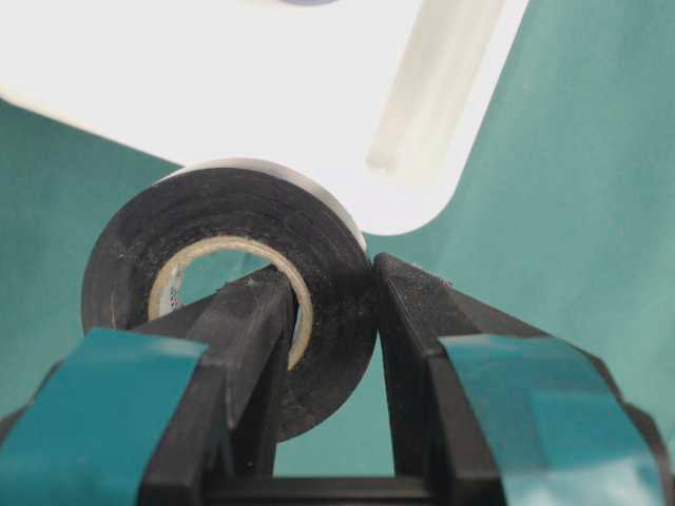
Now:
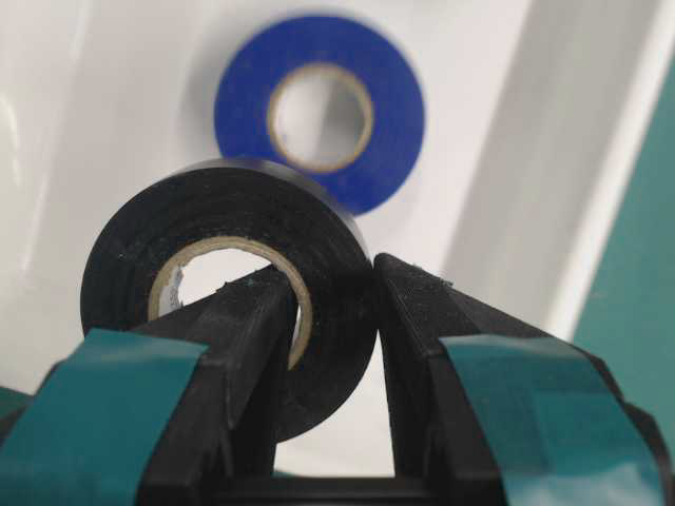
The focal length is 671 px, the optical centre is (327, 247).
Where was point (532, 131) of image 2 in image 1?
out of view
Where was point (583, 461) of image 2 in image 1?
on the gripper
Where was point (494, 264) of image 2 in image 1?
[444, 52]
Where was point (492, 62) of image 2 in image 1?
out of view
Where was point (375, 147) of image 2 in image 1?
out of view
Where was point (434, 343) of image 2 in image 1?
on the gripper
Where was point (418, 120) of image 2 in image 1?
out of view
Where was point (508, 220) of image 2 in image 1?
[457, 16]
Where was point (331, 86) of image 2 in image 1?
out of view
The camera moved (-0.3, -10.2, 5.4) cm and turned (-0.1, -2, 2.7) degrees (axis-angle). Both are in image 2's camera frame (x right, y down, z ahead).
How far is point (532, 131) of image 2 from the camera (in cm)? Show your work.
Same point in image 1: out of view, so can't triangulate
Depth by eye ≈ 25.4 cm
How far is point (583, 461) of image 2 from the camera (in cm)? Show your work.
Same point in image 1: it moves with the camera, so can't triangulate
Depth by eye ≈ 7.0 cm
